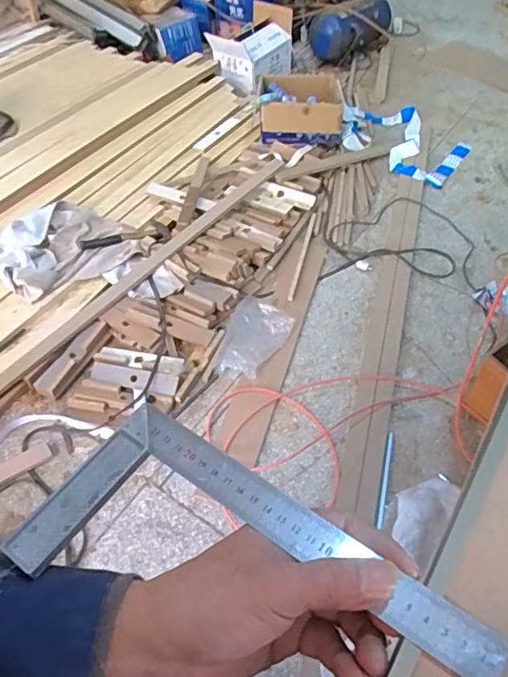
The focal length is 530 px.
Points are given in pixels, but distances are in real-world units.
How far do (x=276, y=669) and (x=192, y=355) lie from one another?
0.932m

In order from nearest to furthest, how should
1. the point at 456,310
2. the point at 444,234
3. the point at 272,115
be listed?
the point at 456,310 < the point at 444,234 < the point at 272,115

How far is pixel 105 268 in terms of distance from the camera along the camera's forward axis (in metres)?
2.006

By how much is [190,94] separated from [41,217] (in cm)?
107.7

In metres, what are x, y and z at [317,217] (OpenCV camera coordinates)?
(0.259, -0.497, 2.180)

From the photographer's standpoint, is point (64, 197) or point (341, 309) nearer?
point (341, 309)

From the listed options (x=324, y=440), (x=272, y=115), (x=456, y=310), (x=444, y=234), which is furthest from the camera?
(x=272, y=115)

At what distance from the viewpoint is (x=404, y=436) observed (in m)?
1.582

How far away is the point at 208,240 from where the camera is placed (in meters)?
2.030

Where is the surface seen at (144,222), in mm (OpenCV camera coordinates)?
(-450, -477, 2180)

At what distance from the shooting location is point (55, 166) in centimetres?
233.0

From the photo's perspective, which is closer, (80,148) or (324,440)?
(324,440)

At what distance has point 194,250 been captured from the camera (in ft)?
6.547

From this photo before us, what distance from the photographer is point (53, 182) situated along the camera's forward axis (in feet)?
7.485

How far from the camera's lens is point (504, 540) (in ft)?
0.979

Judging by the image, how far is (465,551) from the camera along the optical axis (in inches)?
11.67

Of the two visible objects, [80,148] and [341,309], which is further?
[80,148]

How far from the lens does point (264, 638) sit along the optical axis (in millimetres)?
262

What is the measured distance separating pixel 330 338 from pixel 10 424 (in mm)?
1070

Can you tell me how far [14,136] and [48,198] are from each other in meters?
0.480

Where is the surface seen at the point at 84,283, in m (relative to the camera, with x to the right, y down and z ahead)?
(-0.631, -0.205, 1.981)

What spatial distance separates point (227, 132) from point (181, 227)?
0.729m

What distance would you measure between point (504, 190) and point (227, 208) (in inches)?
48.15
